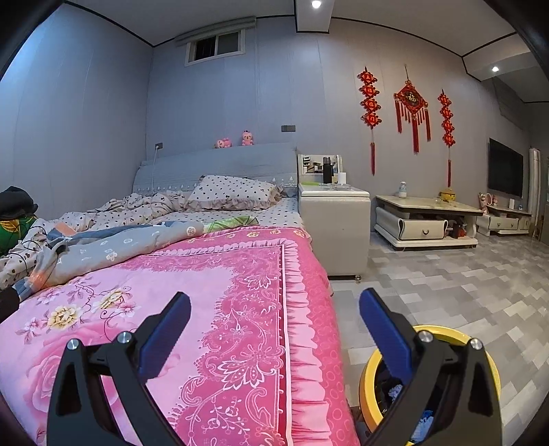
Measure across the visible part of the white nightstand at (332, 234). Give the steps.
Real span ≈ 57.2 cm
Edges: (332, 275), (334, 189)
Apparent span = √((334 − 332)² + (275 − 189)²) = 86 px
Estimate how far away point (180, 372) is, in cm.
20.8
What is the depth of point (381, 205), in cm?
223.1
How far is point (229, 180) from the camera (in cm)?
187.0
